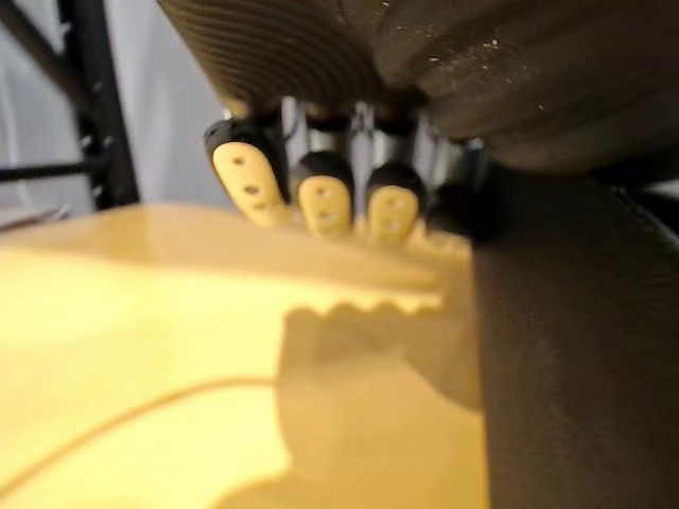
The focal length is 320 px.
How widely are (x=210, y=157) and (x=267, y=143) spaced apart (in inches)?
0.63

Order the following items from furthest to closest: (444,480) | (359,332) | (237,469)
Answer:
(359,332)
(444,480)
(237,469)

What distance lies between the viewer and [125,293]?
16.5 centimetres

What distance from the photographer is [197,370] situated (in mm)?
97

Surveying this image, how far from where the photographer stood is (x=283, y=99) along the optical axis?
0.085 m

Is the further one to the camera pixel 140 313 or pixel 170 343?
pixel 140 313

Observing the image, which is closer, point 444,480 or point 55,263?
point 444,480

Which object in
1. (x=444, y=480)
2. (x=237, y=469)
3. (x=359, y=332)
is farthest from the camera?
(x=359, y=332)

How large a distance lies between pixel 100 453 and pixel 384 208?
0.307ft

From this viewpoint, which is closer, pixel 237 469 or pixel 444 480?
pixel 237 469

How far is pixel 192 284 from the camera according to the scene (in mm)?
175

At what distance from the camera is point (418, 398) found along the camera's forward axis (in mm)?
125

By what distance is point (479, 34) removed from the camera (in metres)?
0.049

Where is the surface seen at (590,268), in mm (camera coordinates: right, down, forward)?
(38, 1, 50)

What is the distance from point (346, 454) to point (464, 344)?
0.067m

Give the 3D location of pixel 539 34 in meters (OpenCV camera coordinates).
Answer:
(0.027, -0.033, 0.046)

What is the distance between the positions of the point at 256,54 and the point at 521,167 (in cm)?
6.0

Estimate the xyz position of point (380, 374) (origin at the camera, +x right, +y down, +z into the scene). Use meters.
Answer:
(0.013, 0.046, 0.134)

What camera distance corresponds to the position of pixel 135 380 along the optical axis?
0.093 metres

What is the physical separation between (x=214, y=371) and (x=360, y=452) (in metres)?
0.056

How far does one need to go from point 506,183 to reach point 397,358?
0.274ft

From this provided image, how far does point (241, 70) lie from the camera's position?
0.068 meters

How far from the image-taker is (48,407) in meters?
0.085
